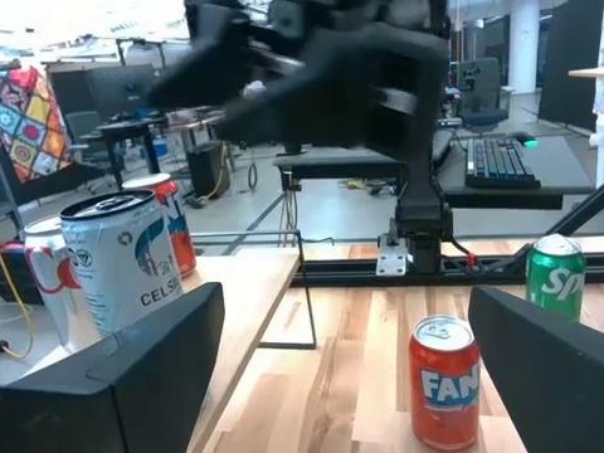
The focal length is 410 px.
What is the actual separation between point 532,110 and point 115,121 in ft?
15.197

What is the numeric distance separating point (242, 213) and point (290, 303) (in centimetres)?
320.8

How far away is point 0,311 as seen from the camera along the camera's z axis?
8.758ft

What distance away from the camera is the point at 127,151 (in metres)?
4.764

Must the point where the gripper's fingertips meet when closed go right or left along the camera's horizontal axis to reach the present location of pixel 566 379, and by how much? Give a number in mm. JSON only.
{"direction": "right", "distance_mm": 34}

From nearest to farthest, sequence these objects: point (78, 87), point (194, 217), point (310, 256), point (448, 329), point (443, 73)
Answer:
point (443, 73)
point (448, 329)
point (310, 256)
point (194, 217)
point (78, 87)

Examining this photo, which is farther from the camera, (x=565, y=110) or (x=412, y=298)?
(x=565, y=110)

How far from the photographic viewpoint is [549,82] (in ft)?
14.316

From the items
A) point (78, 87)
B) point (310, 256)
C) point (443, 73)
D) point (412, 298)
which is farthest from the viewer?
point (78, 87)

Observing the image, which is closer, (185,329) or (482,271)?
(185,329)

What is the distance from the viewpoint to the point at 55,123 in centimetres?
510.6

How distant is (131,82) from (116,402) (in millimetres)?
4544

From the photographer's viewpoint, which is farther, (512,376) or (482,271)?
(482,271)

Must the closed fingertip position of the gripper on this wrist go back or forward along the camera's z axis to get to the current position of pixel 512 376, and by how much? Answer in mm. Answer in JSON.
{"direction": "back", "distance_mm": 23}

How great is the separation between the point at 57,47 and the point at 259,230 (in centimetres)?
368.9

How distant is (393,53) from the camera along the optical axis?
190 mm

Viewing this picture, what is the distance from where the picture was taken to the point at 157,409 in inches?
2.79

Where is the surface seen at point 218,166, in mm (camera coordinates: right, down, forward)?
(-902, -645, 4429)

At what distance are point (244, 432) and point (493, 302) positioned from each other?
428 mm

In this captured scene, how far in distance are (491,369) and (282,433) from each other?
0.401m

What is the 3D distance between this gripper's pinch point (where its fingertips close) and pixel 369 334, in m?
0.501

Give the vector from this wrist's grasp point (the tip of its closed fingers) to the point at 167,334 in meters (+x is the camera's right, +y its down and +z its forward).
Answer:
(-0.037, 0.000, -0.034)

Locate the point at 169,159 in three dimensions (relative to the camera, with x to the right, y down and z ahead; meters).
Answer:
(-1.637, -0.831, 5.063)

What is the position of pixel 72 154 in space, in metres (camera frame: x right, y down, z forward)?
(-2.926, -0.922, 5.227)

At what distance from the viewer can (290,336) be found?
0.608 meters

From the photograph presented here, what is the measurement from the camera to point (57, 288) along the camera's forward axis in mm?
342

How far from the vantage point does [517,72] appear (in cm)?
464.5
